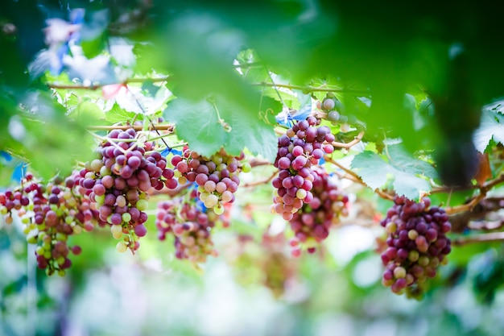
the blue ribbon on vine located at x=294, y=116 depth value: 1.052 meters
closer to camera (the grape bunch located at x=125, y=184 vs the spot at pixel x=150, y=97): the grape bunch located at x=125, y=184
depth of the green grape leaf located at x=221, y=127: 0.983 meters
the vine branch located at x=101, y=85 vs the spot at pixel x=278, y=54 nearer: the spot at pixel x=278, y=54
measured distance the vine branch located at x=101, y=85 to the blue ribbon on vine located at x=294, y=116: 0.300 meters
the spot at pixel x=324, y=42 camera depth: 0.632 meters
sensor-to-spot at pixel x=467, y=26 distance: 0.638 meters
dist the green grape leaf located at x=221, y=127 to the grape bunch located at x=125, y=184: 0.161 meters
